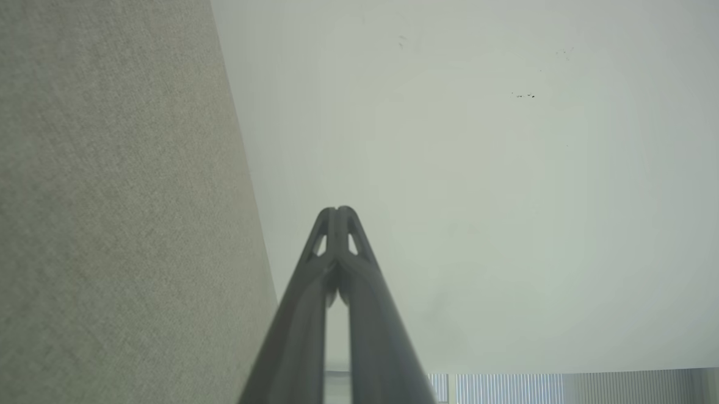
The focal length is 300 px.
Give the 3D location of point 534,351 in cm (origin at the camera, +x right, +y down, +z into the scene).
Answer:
(58.8, 50.3, 101.6)

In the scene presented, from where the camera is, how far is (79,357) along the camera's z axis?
14.7 cm

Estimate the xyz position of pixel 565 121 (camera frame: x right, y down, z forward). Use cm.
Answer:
(42.8, -16.8, 62.3)

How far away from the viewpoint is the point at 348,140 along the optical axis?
63.2 centimetres

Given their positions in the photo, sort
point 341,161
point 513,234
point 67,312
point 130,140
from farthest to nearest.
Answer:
point 513,234, point 341,161, point 130,140, point 67,312

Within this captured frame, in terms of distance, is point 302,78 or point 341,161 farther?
point 341,161

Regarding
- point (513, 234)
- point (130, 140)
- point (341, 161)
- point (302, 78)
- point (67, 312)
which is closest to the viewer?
point (67, 312)

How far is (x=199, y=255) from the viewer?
0.27 meters

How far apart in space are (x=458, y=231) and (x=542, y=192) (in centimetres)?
22.0

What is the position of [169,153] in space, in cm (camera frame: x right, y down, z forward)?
(-14.4, -3.7, 21.8)

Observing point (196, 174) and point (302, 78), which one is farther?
point (302, 78)

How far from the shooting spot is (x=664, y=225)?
78.3cm

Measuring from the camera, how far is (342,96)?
0.57 metres

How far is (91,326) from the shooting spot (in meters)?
0.15

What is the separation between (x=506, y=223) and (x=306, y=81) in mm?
611

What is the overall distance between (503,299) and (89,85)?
1039 millimetres

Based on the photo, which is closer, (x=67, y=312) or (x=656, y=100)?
(x=67, y=312)

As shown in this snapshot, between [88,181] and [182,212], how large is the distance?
0.292 feet

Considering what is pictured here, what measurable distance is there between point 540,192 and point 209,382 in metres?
0.76

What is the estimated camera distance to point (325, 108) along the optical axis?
0.59 metres

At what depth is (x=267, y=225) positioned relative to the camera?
763 millimetres

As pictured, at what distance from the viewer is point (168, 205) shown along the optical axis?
0.713 feet

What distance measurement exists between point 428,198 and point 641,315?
837mm
